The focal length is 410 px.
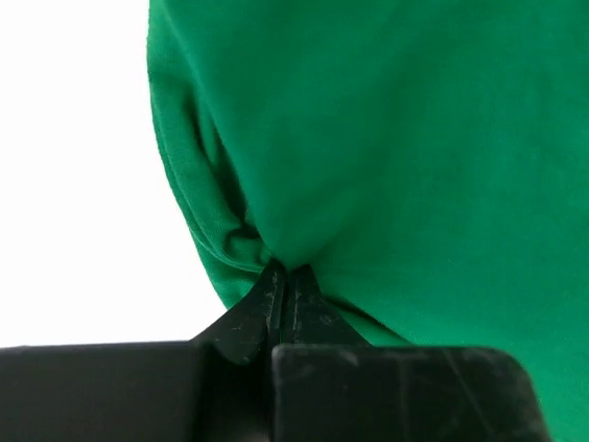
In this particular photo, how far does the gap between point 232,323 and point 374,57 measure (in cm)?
7.8

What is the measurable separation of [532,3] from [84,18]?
0.372 ft

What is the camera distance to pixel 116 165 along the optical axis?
0.427 ft

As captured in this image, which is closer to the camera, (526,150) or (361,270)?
(526,150)

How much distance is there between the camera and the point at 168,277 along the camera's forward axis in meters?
0.16

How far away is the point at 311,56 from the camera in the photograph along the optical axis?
10.9cm

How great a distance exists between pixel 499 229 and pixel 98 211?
0.14m

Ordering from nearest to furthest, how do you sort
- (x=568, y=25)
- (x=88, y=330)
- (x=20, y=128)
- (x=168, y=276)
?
(x=568, y=25)
(x=20, y=128)
(x=168, y=276)
(x=88, y=330)

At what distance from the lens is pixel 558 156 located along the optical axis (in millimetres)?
118

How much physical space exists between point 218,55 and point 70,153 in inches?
2.34

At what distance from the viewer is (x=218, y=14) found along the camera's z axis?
101mm

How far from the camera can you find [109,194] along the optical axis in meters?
0.14

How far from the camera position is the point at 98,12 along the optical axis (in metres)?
0.10

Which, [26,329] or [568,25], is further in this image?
[26,329]

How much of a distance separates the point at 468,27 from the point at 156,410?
11.5 centimetres

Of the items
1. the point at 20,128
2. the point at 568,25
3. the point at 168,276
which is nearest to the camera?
the point at 568,25

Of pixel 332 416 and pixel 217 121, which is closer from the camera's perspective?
pixel 332 416

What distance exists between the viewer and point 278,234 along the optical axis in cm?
13.0

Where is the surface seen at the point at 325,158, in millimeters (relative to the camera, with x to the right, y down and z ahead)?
(9, -19, 122)

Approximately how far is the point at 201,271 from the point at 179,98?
6.7 cm

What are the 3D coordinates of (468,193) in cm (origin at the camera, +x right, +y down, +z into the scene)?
(5.5, -0.9, 12.7)

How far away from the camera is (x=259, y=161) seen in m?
0.12

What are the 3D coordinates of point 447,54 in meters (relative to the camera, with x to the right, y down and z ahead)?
(0.042, -0.046, 0.111)
